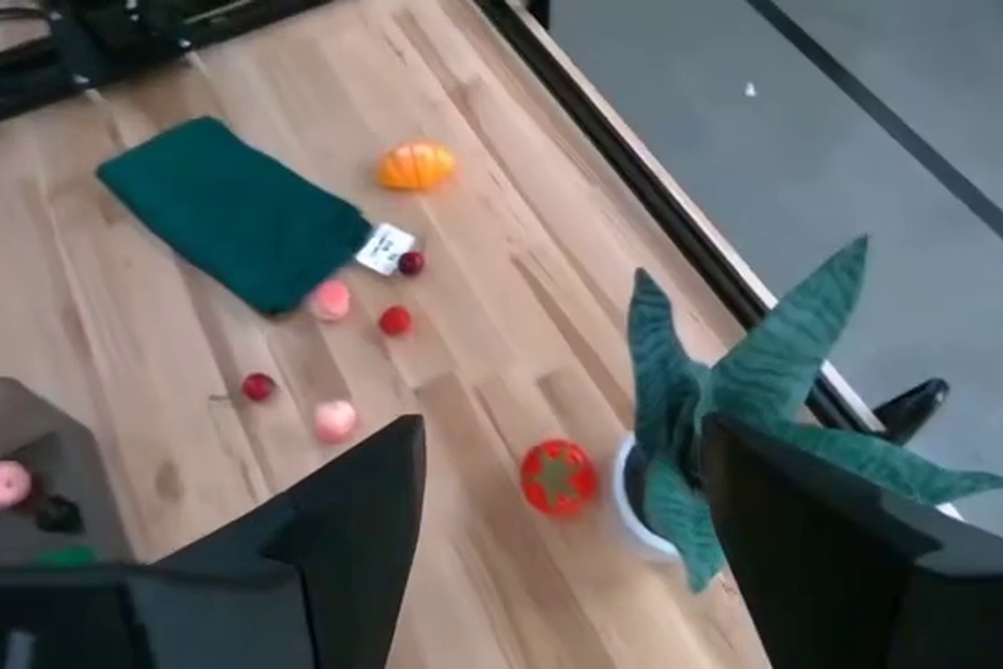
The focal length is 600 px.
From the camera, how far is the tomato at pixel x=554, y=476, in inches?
16.8 inches

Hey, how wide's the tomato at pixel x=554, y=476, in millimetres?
55 millimetres

